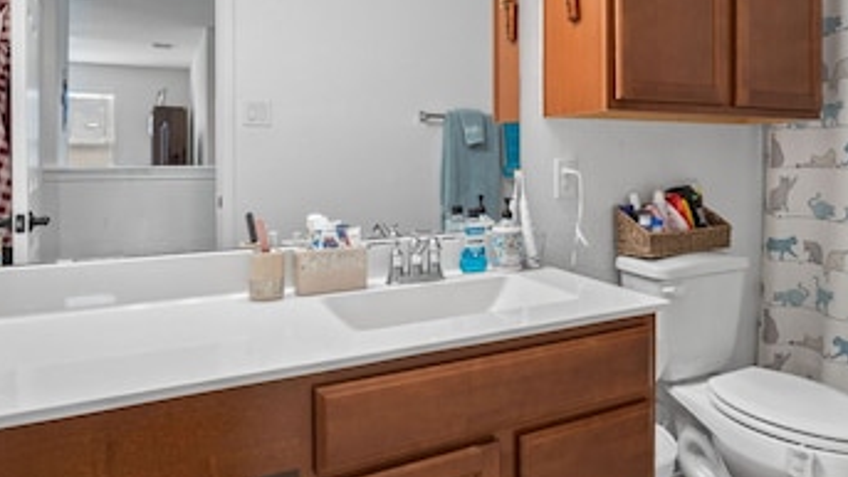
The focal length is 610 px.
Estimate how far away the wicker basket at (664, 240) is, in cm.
186.4
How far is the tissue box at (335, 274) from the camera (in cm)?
137.5
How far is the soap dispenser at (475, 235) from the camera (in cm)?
161.2
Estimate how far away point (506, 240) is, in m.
1.644
